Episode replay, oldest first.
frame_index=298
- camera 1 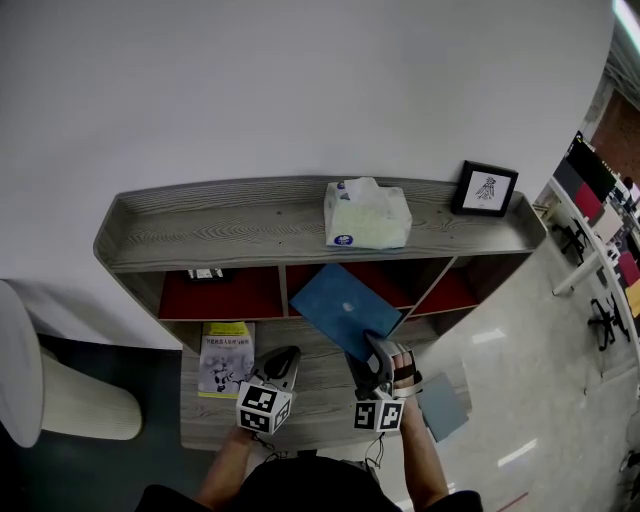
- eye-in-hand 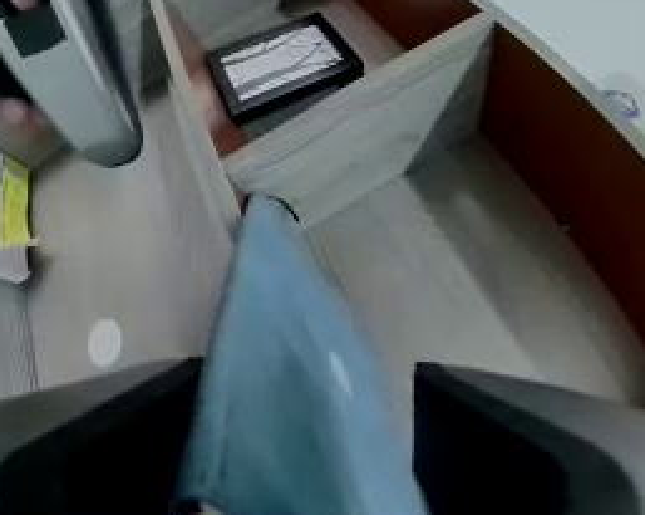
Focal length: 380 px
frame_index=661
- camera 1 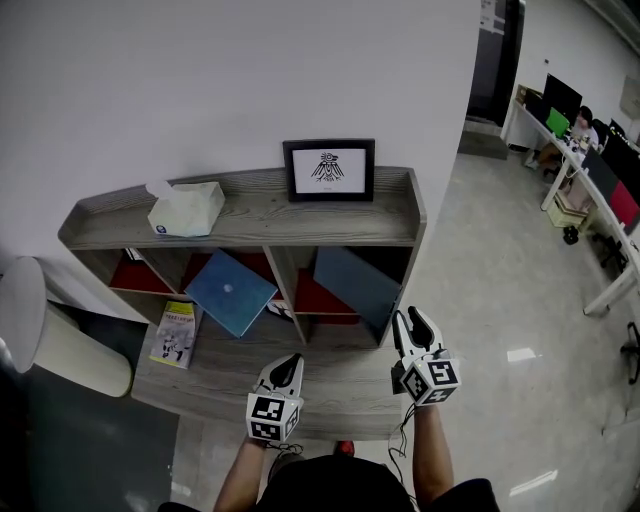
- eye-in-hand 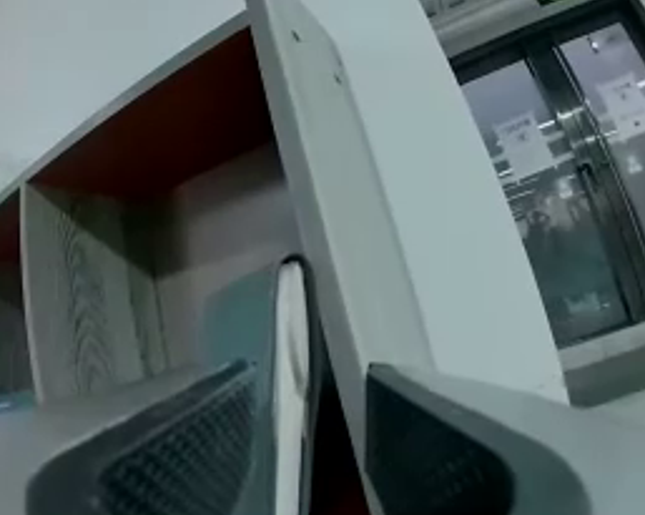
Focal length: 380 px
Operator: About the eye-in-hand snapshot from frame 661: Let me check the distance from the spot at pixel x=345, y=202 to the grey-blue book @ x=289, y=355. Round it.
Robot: Just about 7 centimeters.
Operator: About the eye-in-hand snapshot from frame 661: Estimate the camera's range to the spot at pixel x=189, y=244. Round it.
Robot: I'd say 35 centimeters.
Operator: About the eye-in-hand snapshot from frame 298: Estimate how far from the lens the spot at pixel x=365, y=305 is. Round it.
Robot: Roughly 31 centimeters.
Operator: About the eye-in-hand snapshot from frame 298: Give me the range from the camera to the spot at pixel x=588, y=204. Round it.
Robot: The camera is 24 centimeters from the spot at pixel x=588, y=204.
